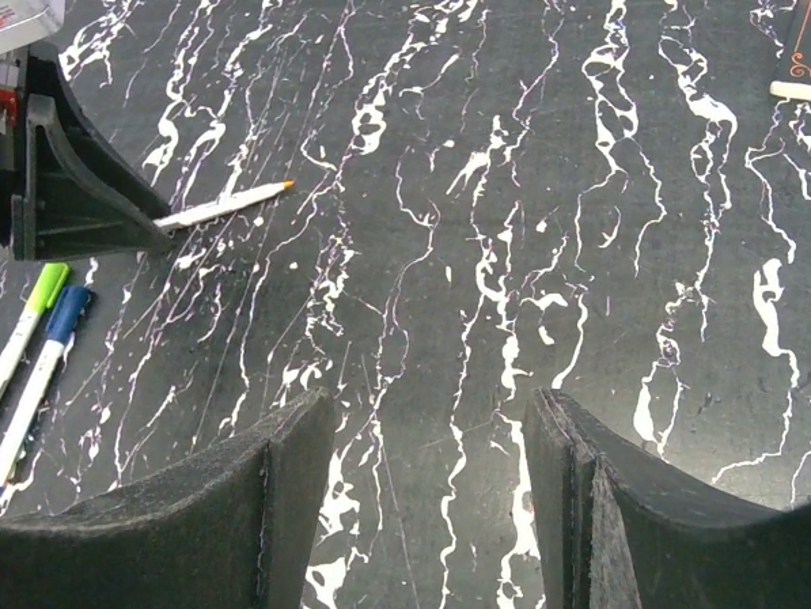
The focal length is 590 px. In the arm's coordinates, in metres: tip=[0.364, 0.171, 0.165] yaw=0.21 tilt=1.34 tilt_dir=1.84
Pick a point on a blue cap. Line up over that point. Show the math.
Blue cap: at (74, 298)
Where the gripper would land: (521, 501)
Offset right in the picture ≈ -0.290 m
Offset up in the picture ≈ 0.146 m
Picture right, in the arm's axes = (cos(yaw), sin(yaw)) = (cos(0.21), sin(0.21)) = (0.978, 0.208)
Picture up, in the arm's axes = (-sin(yaw), cos(yaw)) = (-0.208, 0.978)
Move = offset right × picture right + offset up × picture up = -0.290 × (0.978, 0.208) + 0.146 × (-0.208, 0.978) = (-0.314, 0.082) m
New position = tip + move = (0.364, 0.171) + (-0.314, 0.082) = (0.050, 0.253) m
Length of the move = √((-0.314)² + 0.082²) = 0.325 m
Already lined up (within 0.02 m)? 0.325 ≥ 0.02, so no
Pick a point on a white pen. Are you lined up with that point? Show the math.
White pen: at (246, 197)
Where the gripper would land: (521, 501)
Offset right in the picture ≈ -0.173 m
Offset up in the picture ≈ 0.209 m
Picture right, in the arm's axes = (cos(yaw), sin(yaw)) = (cos(0.21), sin(0.21)) = (0.978, 0.208)
Picture up, in the arm's axes = (-sin(yaw), cos(yaw)) = (-0.208, 0.978)
Move = offset right × picture right + offset up × picture up = -0.173 × (0.978, 0.208) + 0.209 × (-0.208, 0.978) = (-0.213, 0.168) m
New position = tip + move = (0.364, 0.171) + (-0.213, 0.168) = (0.151, 0.339) m
Length of the move = √((-0.213)² + 0.168²) = 0.271 m
Lined up (within 0.02 m)? 0.271 ≥ 0.02, so no
